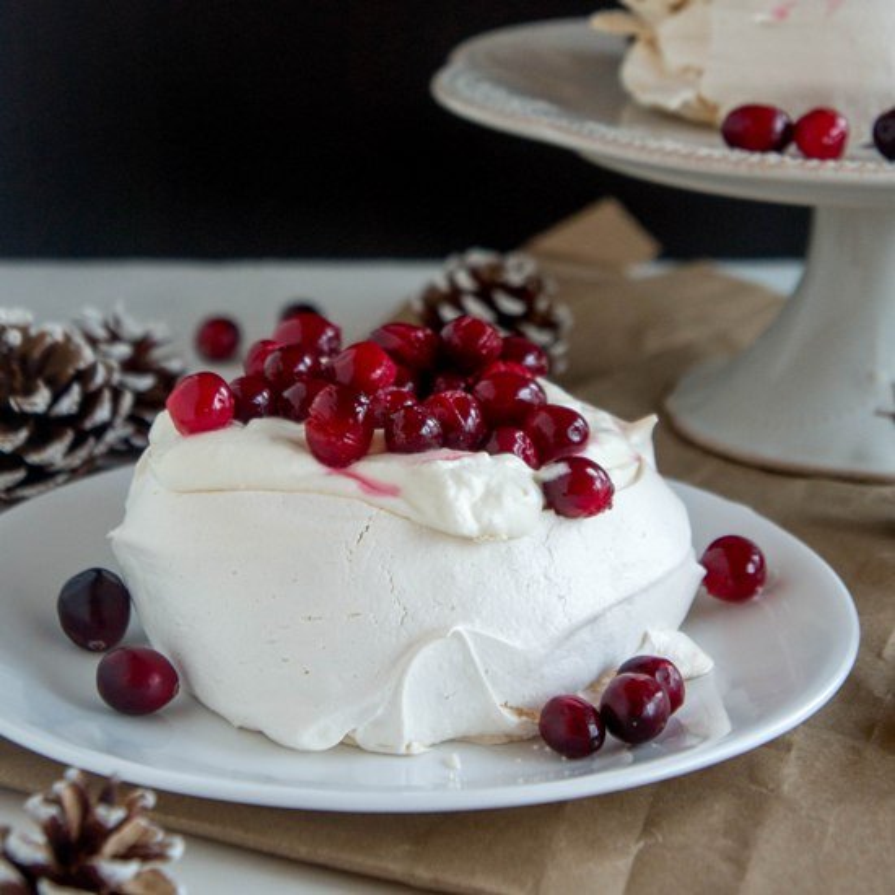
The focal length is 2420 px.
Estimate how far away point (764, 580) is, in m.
0.544
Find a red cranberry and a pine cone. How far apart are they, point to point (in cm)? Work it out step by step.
Red cranberry: at (95, 609), depth ≈ 51.5 cm
Pine cone: at (498, 298), depth ≈ 73.4 cm
Gap across the image ≈ 12.1 cm
Depth gap = 73.4 − 51.5 = 21.9 cm
Straight-line distance = √(gap across the image² + depth gap²) = √(12.1² + 21.9²) = 25.0 cm
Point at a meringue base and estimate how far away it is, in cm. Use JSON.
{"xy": [394, 612], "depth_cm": 48.0}
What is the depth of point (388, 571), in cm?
48.1
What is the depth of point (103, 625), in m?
0.515
